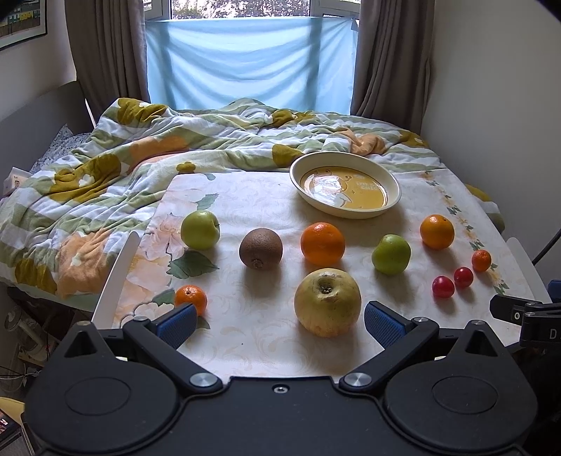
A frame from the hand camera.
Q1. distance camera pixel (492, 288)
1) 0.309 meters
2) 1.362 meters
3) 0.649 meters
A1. 1

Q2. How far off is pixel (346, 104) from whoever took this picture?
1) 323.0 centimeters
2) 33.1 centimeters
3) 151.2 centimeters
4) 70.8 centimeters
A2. 3

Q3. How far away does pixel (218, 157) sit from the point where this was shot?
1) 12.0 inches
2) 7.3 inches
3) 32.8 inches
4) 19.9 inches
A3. 3

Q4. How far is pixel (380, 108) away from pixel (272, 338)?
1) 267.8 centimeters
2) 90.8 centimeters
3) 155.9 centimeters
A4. 3

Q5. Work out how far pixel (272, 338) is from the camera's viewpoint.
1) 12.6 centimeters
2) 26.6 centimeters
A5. 2

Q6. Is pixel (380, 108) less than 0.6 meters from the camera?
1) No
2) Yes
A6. 1

